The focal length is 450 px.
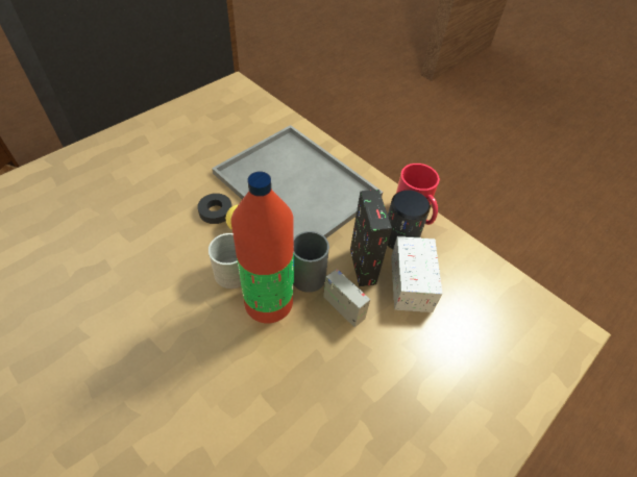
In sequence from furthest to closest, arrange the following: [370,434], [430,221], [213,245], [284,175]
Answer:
[284,175], [430,221], [213,245], [370,434]

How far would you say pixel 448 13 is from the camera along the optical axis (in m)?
2.46

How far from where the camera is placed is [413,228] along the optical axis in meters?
0.84

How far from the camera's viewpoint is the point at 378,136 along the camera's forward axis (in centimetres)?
243.2

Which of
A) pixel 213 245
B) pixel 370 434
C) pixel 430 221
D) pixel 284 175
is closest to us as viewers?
pixel 370 434

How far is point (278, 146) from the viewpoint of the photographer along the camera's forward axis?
3.540ft

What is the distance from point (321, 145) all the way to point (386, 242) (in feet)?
1.41

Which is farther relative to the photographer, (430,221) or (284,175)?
(284,175)

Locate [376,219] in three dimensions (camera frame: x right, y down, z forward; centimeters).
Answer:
(9.5, -3.2, 72.9)

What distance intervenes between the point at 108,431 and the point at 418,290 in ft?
1.75

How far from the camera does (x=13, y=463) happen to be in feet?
2.11

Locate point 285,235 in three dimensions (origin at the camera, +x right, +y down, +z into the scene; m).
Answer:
(-0.046, -0.004, 0.622)

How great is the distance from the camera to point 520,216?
2125mm

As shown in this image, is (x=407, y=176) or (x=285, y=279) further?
(x=407, y=176)

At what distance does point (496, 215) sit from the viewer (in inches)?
83.51

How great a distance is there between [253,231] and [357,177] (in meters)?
0.46

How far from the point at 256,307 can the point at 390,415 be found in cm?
27.4

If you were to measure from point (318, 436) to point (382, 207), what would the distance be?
372 mm

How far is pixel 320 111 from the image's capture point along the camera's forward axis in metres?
2.54

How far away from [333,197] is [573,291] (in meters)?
1.40

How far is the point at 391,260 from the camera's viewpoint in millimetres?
890

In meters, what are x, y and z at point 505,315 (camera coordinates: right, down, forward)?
(0.344, 0.141, 0.827)
